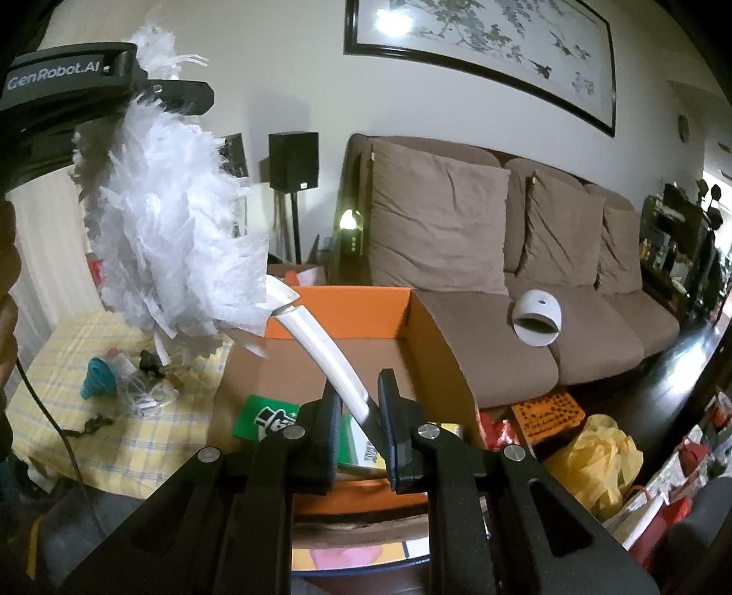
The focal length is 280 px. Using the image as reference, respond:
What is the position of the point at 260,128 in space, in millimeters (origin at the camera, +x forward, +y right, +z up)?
(953, -411, 719)

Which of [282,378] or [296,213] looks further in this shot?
[296,213]

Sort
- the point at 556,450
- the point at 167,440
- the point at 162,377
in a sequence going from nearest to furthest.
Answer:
the point at 167,440, the point at 162,377, the point at 556,450

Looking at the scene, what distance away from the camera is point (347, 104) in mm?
943

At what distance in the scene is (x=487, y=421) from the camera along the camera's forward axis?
73.3 centimetres

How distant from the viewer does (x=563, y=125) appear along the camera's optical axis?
98.6 cm

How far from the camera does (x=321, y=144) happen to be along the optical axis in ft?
3.374

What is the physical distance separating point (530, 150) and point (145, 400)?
1665mm

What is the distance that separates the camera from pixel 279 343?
1.416 feet

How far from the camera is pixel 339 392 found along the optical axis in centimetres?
9.6

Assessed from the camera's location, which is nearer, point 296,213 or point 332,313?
point 332,313

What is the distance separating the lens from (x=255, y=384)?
1.160 feet

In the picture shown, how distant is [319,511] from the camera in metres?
0.206

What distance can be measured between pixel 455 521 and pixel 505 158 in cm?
134.8

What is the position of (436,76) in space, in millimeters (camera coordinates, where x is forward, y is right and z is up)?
(884, 328, 970)

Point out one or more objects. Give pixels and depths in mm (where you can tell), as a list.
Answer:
- teal funnel (94, 375)
- yellow checked cloth (92, 440)
- curved white handle (320, 339): 93 mm
- brown sofa (458, 237): 913 mm
- green packet (266, 417): 263 mm
- open orange cardboard box (439, 348): 344 mm

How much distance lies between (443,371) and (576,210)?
1200 mm

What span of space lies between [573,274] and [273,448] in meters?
1.399
